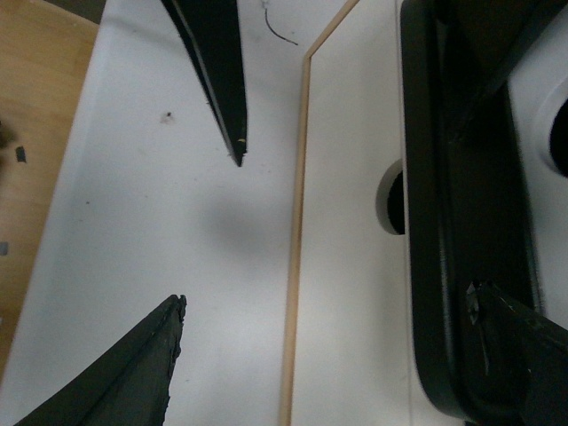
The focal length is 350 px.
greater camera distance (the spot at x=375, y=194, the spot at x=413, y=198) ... The spot at x=375, y=194.
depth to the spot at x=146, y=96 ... 246 mm.
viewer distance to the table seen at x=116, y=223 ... 217 mm.
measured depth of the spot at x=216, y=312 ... 232 mm.
